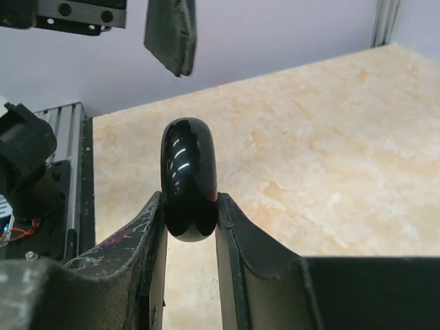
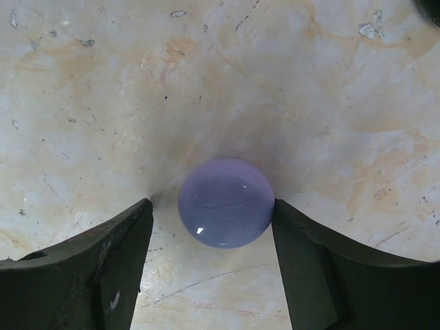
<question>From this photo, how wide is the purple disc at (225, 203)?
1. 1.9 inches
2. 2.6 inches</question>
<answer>1</answer>
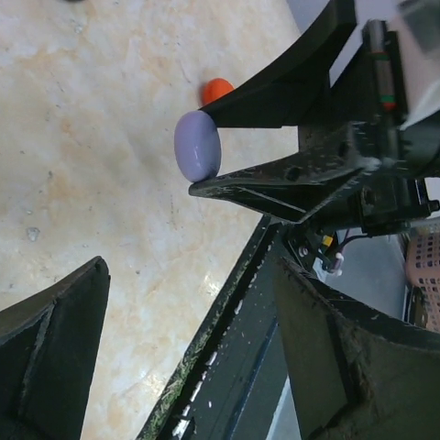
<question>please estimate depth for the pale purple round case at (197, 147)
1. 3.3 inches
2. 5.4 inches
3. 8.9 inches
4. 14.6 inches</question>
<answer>3</answer>
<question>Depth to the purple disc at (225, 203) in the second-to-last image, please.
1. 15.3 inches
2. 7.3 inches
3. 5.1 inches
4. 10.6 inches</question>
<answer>3</answer>
